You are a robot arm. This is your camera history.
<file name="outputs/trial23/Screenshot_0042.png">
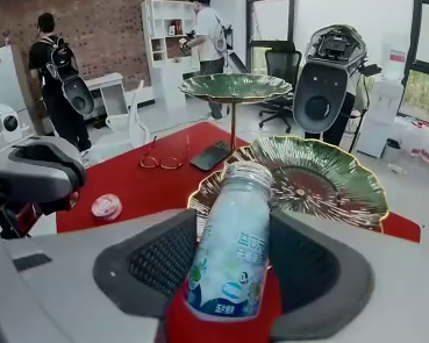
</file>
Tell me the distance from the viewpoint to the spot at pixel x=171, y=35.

The distance between the lens and the spot at pixel x=171, y=35 is 2.60 meters.

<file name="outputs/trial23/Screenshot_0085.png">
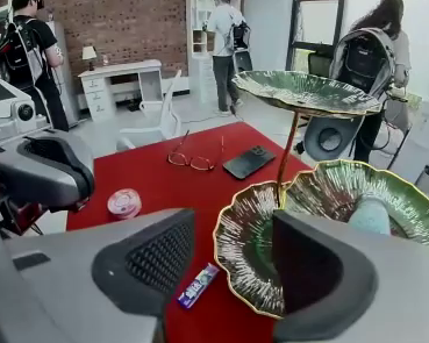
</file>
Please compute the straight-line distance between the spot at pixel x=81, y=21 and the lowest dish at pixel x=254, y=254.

The distance of the spot at pixel x=81, y=21 from the lowest dish at pixel x=254, y=254 is about 3.56 meters.

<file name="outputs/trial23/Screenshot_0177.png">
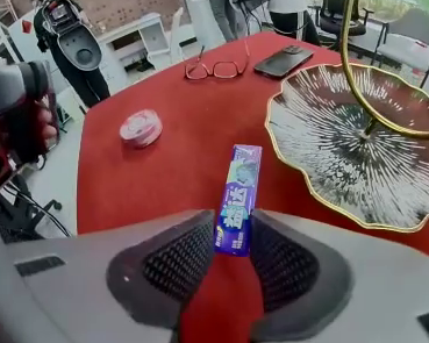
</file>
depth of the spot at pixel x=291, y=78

Along the camera's viewing axis, the spot at pixel x=291, y=78 is 0.21 meters out.

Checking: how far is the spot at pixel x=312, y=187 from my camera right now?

In camera coordinates, the spot at pixel x=312, y=187 has a depth of 0.13 meters.

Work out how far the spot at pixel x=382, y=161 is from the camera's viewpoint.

In camera coordinates, the spot at pixel x=382, y=161 has a depth of 0.15 meters.

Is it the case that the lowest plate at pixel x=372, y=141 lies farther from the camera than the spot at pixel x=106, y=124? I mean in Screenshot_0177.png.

no

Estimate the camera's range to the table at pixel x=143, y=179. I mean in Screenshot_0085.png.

The table at pixel x=143, y=179 sits 0.46 meters from the camera.

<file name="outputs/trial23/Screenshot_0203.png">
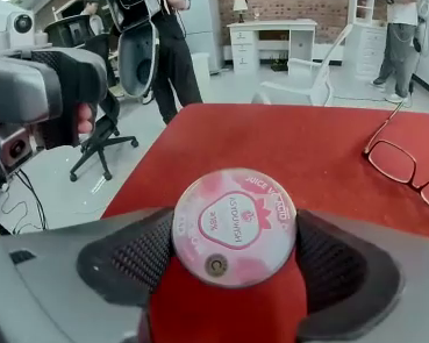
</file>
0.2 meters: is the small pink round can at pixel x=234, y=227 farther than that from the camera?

no

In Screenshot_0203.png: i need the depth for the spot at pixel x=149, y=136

The spot at pixel x=149, y=136 lies at roughly 1.68 meters from the camera.

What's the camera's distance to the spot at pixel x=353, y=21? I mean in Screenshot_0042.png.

In camera coordinates, the spot at pixel x=353, y=21 has a depth of 1.31 meters.

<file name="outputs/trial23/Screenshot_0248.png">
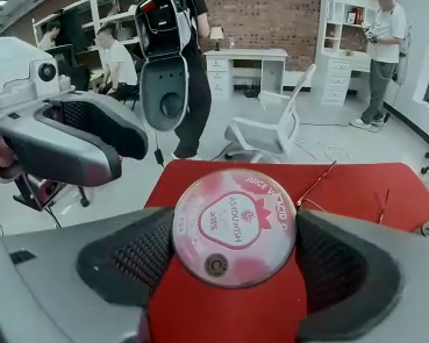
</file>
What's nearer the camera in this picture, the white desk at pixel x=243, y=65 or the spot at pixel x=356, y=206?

Comparing the white desk at pixel x=243, y=65 and the spot at pixel x=356, y=206, the smaller distance from the camera belongs to the spot at pixel x=356, y=206.

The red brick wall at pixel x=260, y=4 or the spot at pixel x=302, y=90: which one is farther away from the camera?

Looking at the red brick wall at pixel x=260, y=4 and the spot at pixel x=302, y=90, the one further back is the spot at pixel x=302, y=90.

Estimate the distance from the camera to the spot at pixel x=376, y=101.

The spot at pixel x=376, y=101 has a depth from the camera of 1.49 meters.

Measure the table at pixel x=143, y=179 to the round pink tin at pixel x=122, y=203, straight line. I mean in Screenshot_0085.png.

Taking depth into account, the table at pixel x=143, y=179 and the round pink tin at pixel x=122, y=203 are 0.10 meters apart.

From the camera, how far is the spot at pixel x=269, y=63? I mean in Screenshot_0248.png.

Seen from the camera, the spot at pixel x=269, y=63 lies at a depth of 2.13 meters.

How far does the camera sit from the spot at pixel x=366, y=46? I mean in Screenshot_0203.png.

The spot at pixel x=366, y=46 lies at roughly 1.43 meters from the camera.

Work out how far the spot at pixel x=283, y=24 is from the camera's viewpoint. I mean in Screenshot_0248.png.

The distance between the lens and the spot at pixel x=283, y=24 is 2.07 meters.

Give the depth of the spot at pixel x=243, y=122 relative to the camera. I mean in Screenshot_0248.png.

Looking through the camera, the spot at pixel x=243, y=122 is about 1.04 meters away.

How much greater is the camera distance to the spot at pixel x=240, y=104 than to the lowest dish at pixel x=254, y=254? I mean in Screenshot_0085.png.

The distance from the camera to the spot at pixel x=240, y=104 minus the distance to the lowest dish at pixel x=254, y=254 comes out to 2.42 meters.

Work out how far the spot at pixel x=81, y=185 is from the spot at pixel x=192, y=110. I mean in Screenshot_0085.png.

The estimated distance from the spot at pixel x=192, y=110 to the spot at pixel x=81, y=185 is 2.82 meters.

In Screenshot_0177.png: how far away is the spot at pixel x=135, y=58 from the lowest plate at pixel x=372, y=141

In the real scene, the lowest plate at pixel x=372, y=141 and the spot at pixel x=135, y=58 are separated by 3.44 meters, point to point.

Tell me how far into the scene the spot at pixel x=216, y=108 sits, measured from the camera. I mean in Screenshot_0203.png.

The camera's distance to the spot at pixel x=216, y=108 comes out to 0.28 meters.

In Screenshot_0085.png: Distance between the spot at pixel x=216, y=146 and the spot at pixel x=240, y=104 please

The distance of the spot at pixel x=216, y=146 from the spot at pixel x=240, y=104 is about 2.41 meters.

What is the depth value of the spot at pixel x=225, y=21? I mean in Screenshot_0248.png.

Relative to the camera, the spot at pixel x=225, y=21 sits at a depth of 2.20 meters.

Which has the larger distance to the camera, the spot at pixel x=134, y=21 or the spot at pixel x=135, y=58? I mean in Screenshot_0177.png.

Between the spot at pixel x=134, y=21 and the spot at pixel x=135, y=58, the object deeper in the scene is the spot at pixel x=135, y=58.

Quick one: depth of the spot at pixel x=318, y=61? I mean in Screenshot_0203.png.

The spot at pixel x=318, y=61 has a depth from the camera of 2.25 meters.

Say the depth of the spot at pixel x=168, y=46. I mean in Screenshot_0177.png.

In camera coordinates, the spot at pixel x=168, y=46 has a depth of 2.28 meters.

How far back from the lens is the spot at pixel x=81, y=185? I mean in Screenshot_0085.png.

The spot at pixel x=81, y=185 is at a depth of 0.12 meters.

